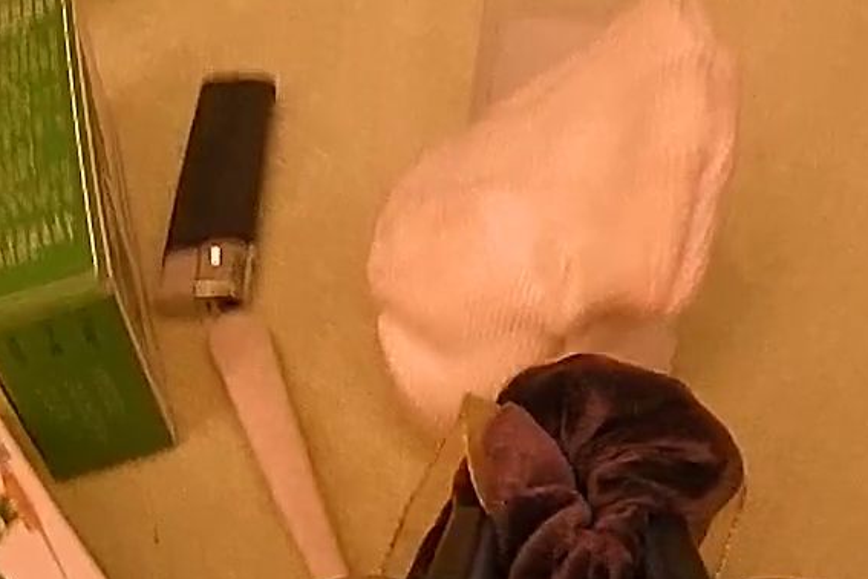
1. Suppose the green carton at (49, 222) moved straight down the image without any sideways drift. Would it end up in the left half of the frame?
Yes
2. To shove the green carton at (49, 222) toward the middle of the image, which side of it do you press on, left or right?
Left
